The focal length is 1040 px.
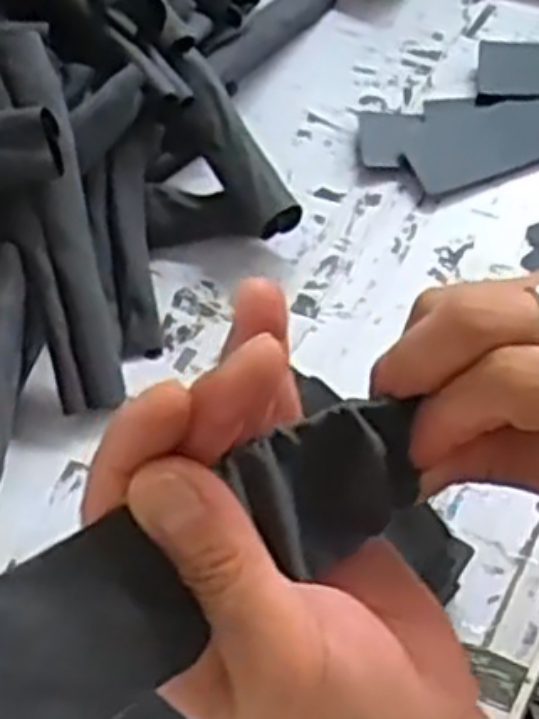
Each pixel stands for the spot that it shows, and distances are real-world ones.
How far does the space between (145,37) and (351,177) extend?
0.463ft

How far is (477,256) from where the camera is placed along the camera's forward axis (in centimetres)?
57.9

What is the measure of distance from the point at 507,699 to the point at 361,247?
10.69 inches

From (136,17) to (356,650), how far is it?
0.429 meters

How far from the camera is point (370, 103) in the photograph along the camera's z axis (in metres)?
0.674

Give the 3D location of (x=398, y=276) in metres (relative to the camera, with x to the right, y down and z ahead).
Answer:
(0.073, -0.046, 0.583)

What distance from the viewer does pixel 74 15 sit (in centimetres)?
59.6

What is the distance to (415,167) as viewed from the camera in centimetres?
62.2

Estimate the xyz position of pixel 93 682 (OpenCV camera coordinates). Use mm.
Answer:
(-42, 77, 250)

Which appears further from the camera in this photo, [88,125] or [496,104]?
[496,104]

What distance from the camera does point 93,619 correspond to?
9.86 inches

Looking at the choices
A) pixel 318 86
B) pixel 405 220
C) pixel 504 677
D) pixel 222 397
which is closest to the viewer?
pixel 222 397

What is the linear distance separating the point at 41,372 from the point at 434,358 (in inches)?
13.72

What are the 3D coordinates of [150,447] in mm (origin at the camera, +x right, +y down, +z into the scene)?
(-28, 21, 250)

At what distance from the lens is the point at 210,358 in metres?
0.568

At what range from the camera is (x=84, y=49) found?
602mm

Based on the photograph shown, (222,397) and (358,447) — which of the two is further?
(358,447)

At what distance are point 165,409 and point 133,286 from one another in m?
0.348

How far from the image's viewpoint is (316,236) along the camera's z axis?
610 millimetres

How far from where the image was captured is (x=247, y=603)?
25.3cm

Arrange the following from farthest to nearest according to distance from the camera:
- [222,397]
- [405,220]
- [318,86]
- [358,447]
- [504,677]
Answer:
1. [318,86]
2. [405,220]
3. [504,677]
4. [358,447]
5. [222,397]

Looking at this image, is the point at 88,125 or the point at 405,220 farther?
the point at 405,220

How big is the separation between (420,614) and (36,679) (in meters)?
0.108
